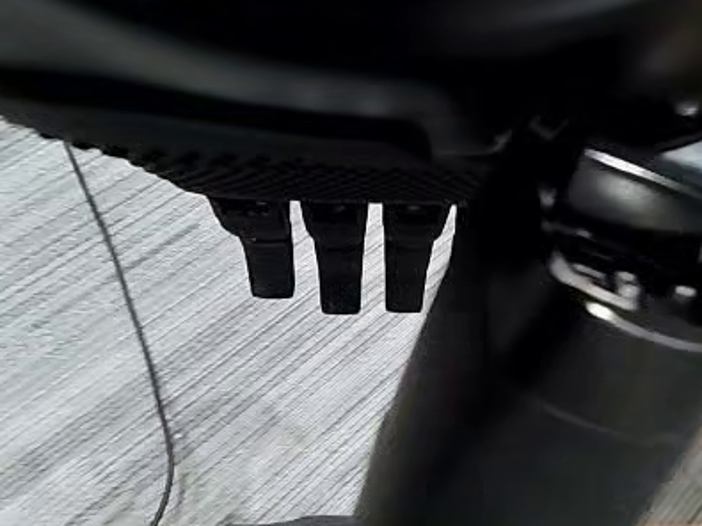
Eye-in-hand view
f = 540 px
Farther one, the point at (457, 395) or the point at (182, 301)?
=> The point at (182, 301)
distance from the point at (134, 350) to the point at (237, 91)?
=> 24.3 inches
Let me know how far beyond the point at (439, 146) the point at (146, 361) sits along the viewing direction.
=> 21.9 inches
What's farther from the viewpoint: the point at (134, 350) or the point at (237, 91)?
=> The point at (134, 350)
Say the depth of the point at (128, 286).
=> 26.7 inches
